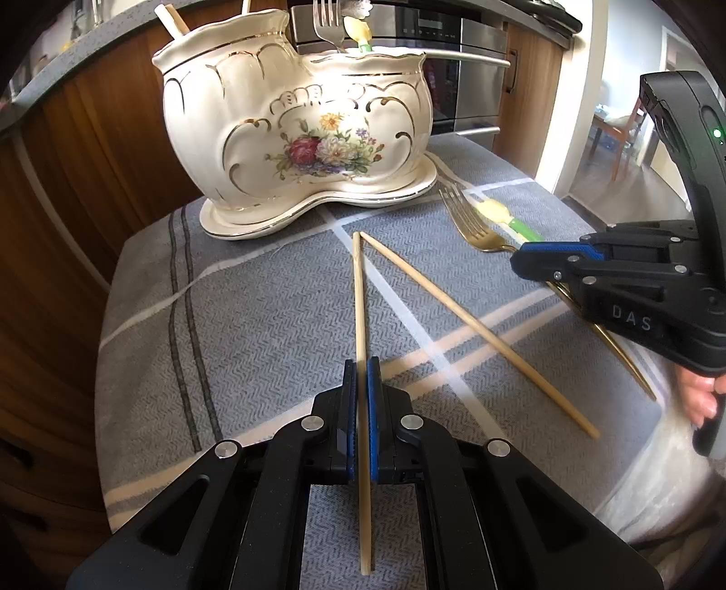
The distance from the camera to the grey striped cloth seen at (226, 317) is 0.15 m.
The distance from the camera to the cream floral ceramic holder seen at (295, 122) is 0.13 m.
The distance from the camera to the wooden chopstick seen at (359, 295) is 0.16 m.
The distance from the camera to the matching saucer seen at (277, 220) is 0.17 m.
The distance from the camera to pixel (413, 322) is 0.15 m.
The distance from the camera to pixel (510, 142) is 0.74 m.
